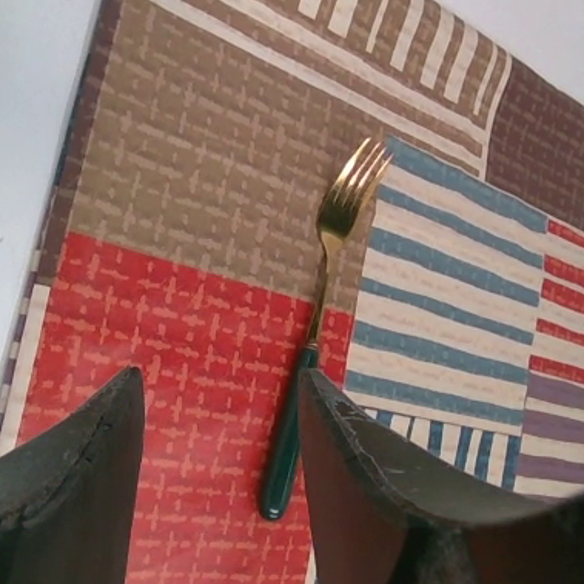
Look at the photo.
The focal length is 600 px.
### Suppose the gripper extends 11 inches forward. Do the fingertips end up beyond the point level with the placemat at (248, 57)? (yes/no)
yes

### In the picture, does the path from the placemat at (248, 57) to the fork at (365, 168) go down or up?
down

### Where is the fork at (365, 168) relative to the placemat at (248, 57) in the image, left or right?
right

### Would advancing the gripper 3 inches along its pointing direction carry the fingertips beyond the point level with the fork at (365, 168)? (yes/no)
no

